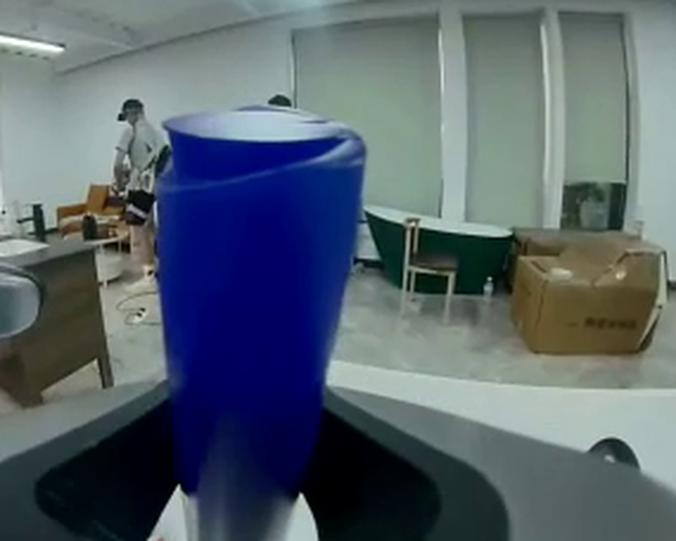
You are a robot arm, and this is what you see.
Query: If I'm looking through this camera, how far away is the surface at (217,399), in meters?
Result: Roughly 0.072 m from the viewpoint.
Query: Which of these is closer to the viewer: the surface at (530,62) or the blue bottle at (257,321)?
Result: The blue bottle at (257,321), by the look of it.
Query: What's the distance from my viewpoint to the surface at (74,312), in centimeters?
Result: 132.6 cm from the camera.
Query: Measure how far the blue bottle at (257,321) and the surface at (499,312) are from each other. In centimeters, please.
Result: Approximately 307.0 cm.
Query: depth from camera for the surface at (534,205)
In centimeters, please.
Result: Around 348.6 cm.
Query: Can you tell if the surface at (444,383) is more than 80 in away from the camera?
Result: No
